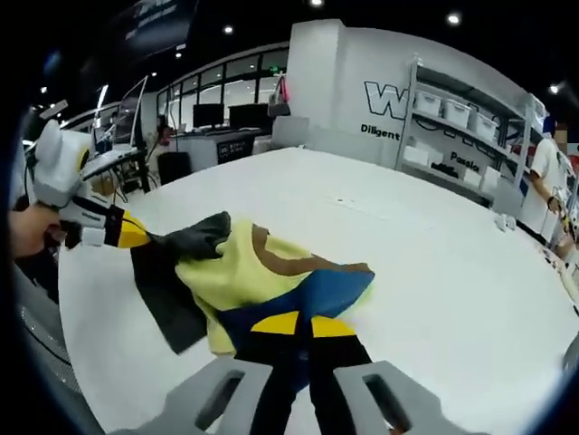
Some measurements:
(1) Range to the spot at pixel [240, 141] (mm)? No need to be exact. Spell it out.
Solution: two thousand forty millimetres
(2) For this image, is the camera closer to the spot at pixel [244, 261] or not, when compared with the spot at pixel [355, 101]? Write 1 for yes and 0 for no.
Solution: 1
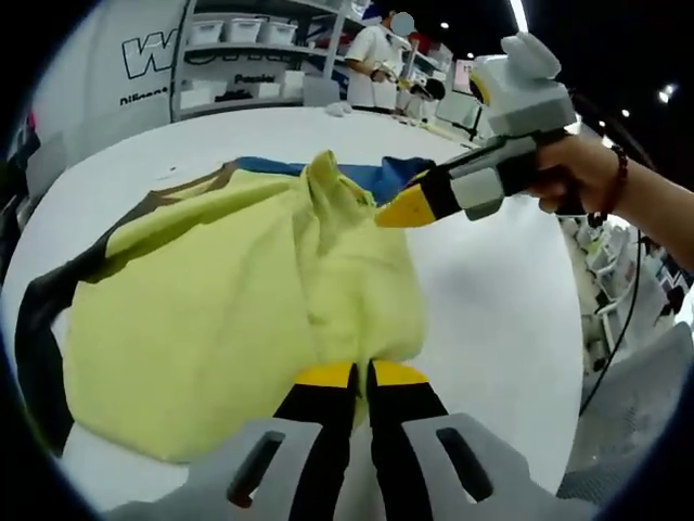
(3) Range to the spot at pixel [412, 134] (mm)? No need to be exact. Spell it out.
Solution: eight hundred fifteen millimetres
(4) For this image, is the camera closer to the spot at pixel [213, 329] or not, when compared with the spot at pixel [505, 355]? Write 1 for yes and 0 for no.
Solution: 1
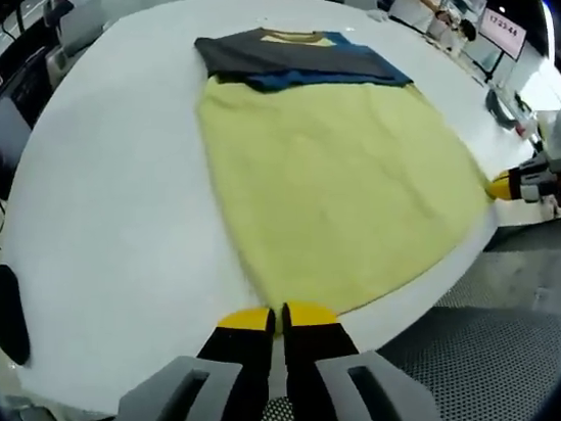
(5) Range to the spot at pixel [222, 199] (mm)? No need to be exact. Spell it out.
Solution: one hundred forty-seven millimetres
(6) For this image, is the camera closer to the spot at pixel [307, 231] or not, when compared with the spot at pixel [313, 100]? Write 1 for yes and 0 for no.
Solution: 1
